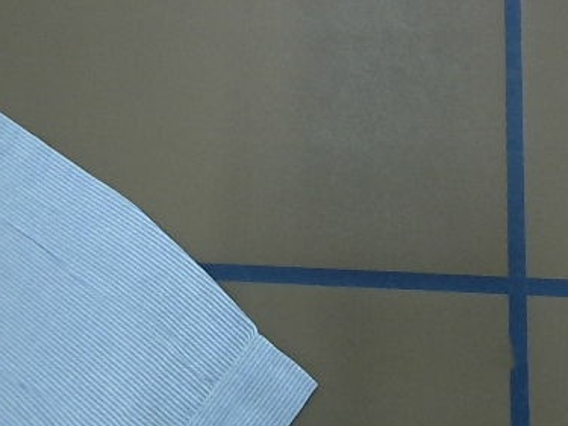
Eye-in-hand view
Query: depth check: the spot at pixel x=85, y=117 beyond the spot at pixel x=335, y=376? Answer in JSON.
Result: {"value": true}
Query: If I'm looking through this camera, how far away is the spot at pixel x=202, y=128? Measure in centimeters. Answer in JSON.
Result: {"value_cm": 43.3}
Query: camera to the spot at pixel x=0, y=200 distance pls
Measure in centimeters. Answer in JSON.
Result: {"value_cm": 43.3}
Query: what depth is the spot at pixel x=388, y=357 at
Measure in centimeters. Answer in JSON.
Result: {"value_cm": 38.3}
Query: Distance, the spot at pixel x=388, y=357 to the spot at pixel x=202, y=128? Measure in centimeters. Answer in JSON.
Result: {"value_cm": 17.7}
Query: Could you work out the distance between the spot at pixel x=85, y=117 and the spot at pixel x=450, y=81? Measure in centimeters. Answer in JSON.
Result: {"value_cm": 22.7}
